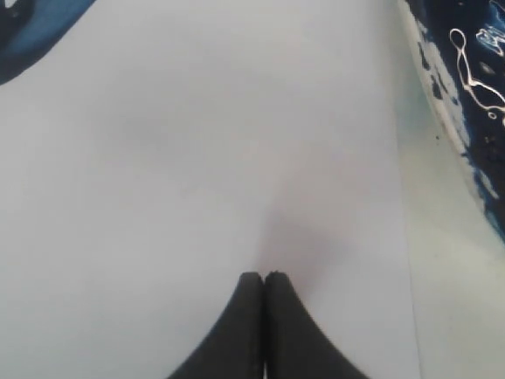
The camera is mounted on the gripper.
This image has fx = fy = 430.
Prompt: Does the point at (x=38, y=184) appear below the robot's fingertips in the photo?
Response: no

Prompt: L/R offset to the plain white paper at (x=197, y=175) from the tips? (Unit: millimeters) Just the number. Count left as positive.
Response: +21

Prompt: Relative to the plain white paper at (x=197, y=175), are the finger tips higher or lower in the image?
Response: lower

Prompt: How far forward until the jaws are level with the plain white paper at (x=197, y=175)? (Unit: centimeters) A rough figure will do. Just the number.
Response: 3

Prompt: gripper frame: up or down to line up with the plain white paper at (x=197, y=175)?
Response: up

